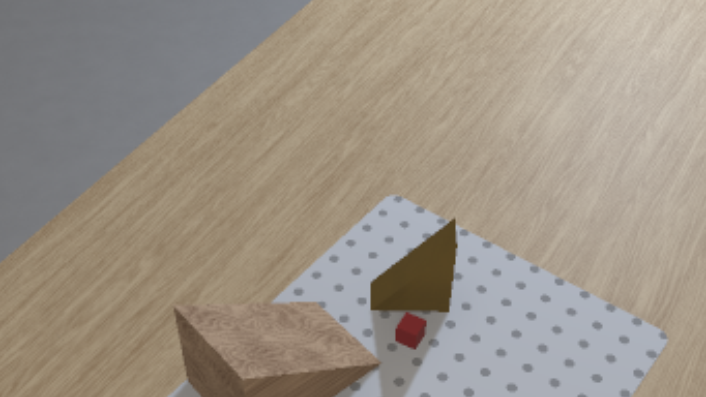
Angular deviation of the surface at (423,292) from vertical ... 0°
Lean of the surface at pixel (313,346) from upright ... 55°
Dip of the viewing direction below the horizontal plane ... 43°
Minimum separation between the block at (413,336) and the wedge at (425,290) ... 2 cm
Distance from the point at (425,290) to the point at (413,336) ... 5 cm
